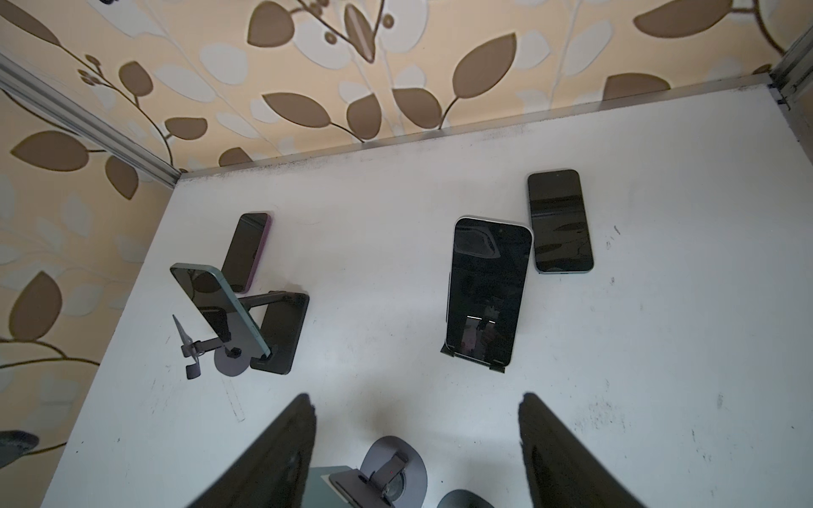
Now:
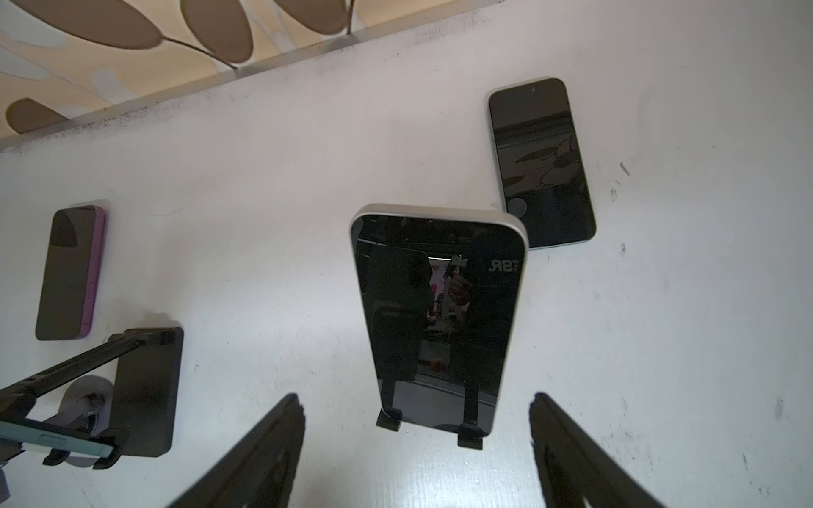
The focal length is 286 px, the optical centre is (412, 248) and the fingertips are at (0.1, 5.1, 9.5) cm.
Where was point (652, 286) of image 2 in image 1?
[632, 307]
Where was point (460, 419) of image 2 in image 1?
[491, 357]
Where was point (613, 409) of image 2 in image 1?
[599, 385]
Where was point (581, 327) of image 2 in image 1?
[580, 328]
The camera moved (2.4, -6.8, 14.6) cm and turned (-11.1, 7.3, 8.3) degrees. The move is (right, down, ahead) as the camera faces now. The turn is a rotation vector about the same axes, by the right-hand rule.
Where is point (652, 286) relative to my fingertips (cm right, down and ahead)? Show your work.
Match in image 1: (632, 307)
Lens distortion: small
Corrected for the turn = (632, 307) rotated by (11.1, -7.3, -8.3) degrees = (579, 222)
Shift in x = 579 - 652 = -73 px
Pixels from centre = 579 - 412 = 167 px
Depth = (focal length × move right - pixels from centre × move ahead) / shift = (286 × 2.4 - 167 × 14.6) / (-73) = (686.4 - 2438.2) / (-73) = -1751.8 / (-73) = 24.0 cm
Right of the camera = (x - centre x) × depth / focal length = (652 - 412) × 24.0 / 286 = 20.1 cm
Down from the camera = (y - centre y) × depth / focal length = (286 - 248) × 24.0 / 286 = 3.2 cm
Offset = (right, down, depth) - fingertips = (20.1, 3.2, 24.0) - (0.1, 5.1, 9.5) = (20.0, -1.9, 14.5) cm
Is that point where the fingertips would close? no
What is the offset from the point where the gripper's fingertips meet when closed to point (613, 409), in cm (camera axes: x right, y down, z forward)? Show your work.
Match in image 1: (599, 385)
Lens distortion: small
Corrected for the turn = (599, 385) rotated by (11.1, -7.3, -8.3) degrees = (553, 293)
Shift in y = 293 - 409 = -116 px
Pixels from centre = 293 - 248 = 45 px
Depth = (focal length × move down - pixels from centre × move ahead) / shift = (286 × (-6.8) - 45 × 14.6) / (-116) = (-1944.8 - 657) / (-116) = -2601.8 / (-116) = 22.4 cm
Right of the camera ≈ 15.8 cm
Down from the camera ≈ 11.8 cm
Offset = (right, down, depth) - fingertips = (15.8, 11.8, 22.4) - (0.1, 5.1, 9.5) = (15.7, 6.7, 12.9) cm
Is that point where the fingertips would close? no
